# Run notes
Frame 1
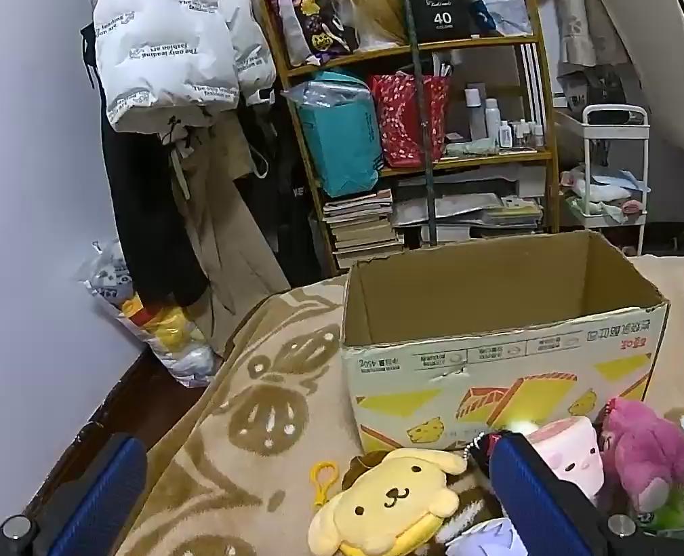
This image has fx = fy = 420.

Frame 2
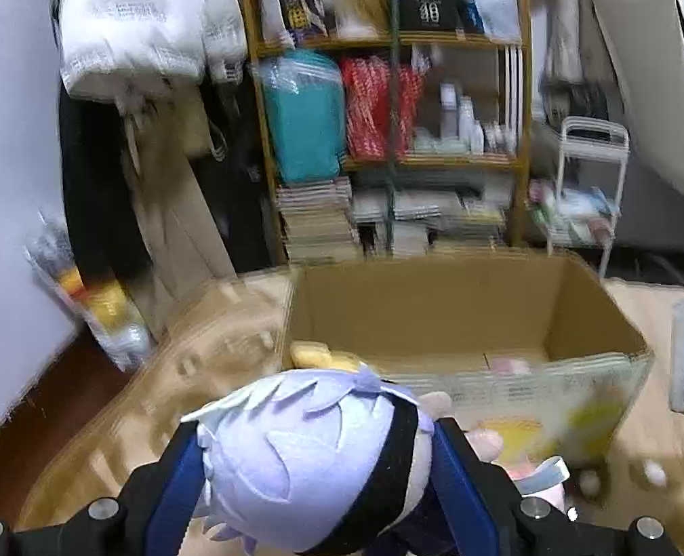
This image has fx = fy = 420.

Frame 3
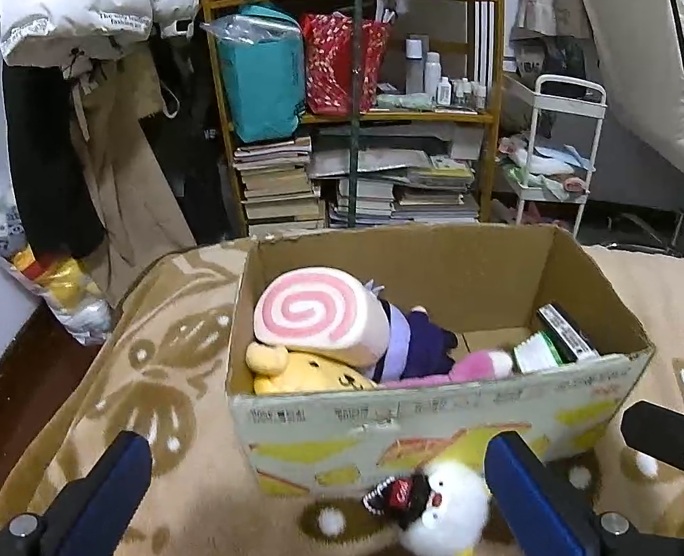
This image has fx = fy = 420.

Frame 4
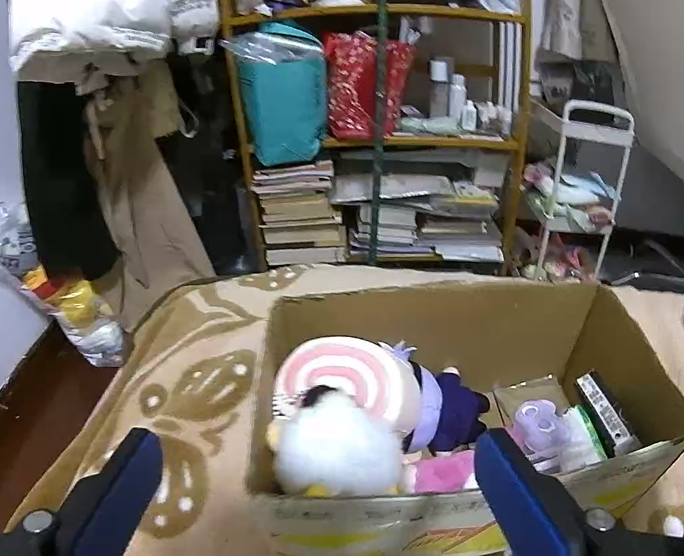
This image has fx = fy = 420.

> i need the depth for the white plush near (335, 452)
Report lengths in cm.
~16.8 cm
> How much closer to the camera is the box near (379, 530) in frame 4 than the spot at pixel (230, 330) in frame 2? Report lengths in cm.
31.1 cm
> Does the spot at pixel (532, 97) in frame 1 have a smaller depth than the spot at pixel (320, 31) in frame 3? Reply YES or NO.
NO
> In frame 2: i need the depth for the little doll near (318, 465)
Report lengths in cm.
~9.0 cm
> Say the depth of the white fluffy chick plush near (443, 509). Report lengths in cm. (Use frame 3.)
~20.5 cm
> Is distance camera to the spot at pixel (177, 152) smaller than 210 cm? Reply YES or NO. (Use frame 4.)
YES
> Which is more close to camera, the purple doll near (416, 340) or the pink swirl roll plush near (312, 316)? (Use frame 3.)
the pink swirl roll plush
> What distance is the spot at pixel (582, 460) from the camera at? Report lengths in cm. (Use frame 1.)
~21.0 cm
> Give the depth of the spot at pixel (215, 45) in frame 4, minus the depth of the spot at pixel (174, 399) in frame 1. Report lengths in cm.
-38.2 cm
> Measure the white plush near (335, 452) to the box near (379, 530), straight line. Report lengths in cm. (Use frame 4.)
~4.7 cm
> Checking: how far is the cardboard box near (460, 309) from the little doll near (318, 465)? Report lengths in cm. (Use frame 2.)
~29.4 cm
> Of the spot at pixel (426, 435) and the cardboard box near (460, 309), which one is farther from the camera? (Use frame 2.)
the cardboard box near (460, 309)
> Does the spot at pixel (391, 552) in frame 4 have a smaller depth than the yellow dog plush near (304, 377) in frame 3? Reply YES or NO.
YES
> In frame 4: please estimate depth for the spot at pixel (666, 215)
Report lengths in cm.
~124.1 cm
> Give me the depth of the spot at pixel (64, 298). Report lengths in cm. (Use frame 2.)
~91.7 cm
